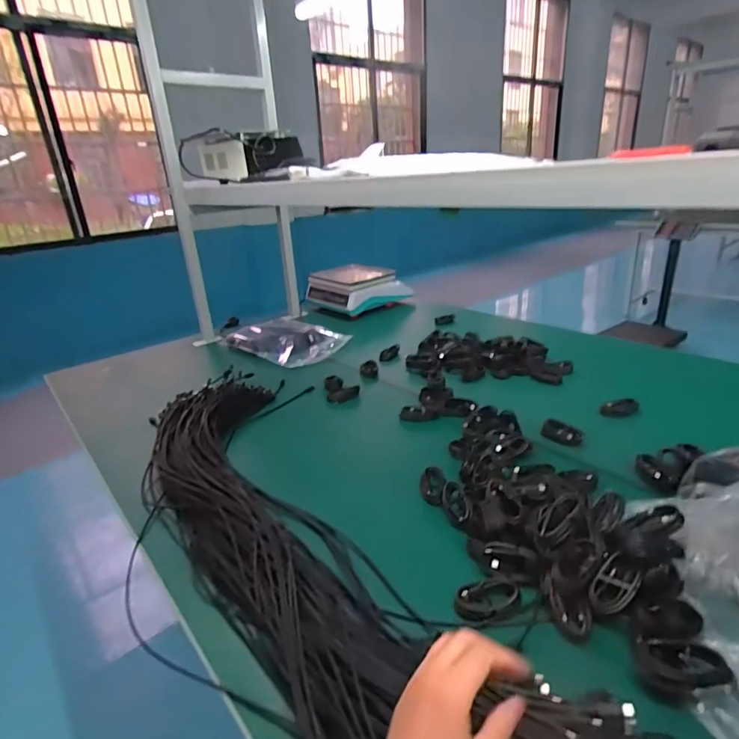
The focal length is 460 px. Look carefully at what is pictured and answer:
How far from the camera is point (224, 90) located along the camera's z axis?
1.314 metres

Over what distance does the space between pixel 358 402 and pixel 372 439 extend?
6.02 inches

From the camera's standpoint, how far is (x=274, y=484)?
756mm

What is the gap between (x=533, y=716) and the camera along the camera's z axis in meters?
0.392

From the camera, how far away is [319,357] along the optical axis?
125.9 centimetres

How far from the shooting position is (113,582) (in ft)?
6.227

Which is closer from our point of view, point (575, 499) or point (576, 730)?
point (576, 730)

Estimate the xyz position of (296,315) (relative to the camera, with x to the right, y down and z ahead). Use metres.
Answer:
(-0.247, -0.184, 1.571)

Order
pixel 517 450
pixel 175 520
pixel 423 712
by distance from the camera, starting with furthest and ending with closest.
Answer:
pixel 517 450 > pixel 175 520 > pixel 423 712

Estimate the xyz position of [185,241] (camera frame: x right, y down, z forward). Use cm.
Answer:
(-52.1, -36.4, 131.6)

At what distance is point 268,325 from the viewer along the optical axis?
4.819 ft

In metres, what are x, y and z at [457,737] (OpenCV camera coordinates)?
(0.057, 0.237, 0.300)

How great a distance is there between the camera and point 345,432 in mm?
905

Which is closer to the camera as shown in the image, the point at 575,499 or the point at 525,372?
the point at 575,499

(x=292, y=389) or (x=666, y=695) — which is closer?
(x=666, y=695)

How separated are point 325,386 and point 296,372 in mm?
130

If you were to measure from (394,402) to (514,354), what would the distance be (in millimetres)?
328

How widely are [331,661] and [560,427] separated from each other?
0.579 m

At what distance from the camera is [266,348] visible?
1280mm

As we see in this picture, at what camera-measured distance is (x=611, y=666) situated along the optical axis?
1.510 feet

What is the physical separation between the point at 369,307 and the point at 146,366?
28.32 inches

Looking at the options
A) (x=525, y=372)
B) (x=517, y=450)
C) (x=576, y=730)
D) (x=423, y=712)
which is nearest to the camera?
(x=423, y=712)
